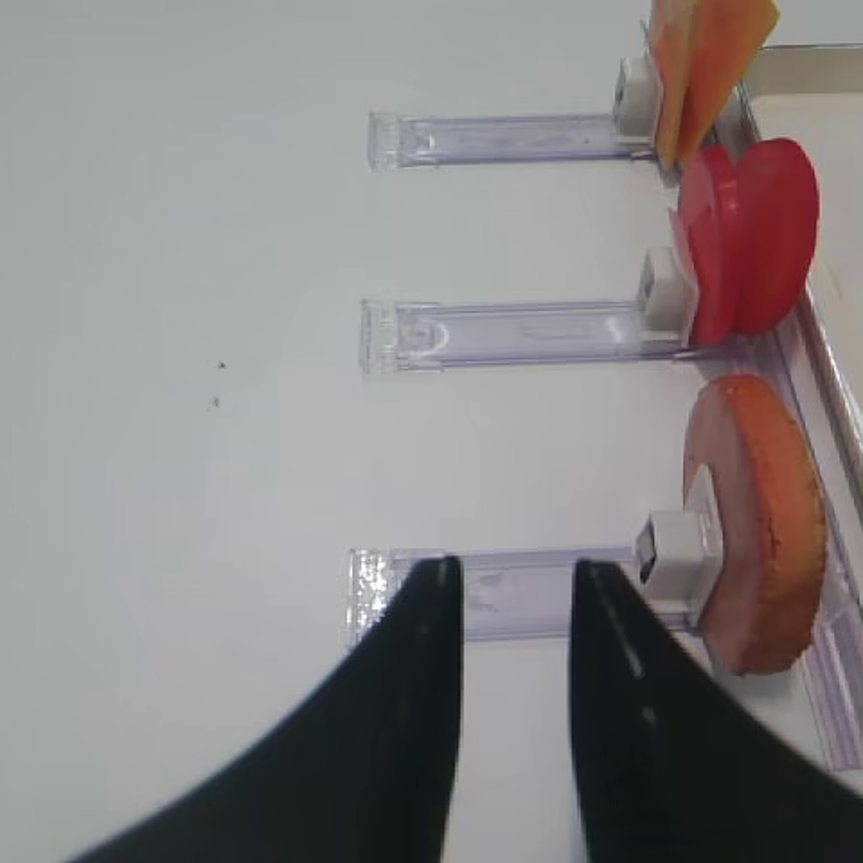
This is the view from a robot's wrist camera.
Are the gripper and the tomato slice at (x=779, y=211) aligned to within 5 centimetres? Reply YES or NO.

NO

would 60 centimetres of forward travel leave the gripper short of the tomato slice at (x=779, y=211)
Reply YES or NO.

NO

